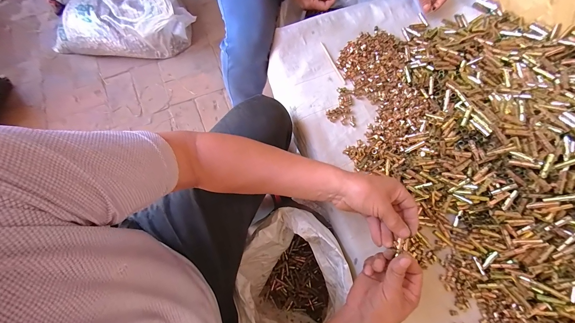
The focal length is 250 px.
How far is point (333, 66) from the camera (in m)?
0.58
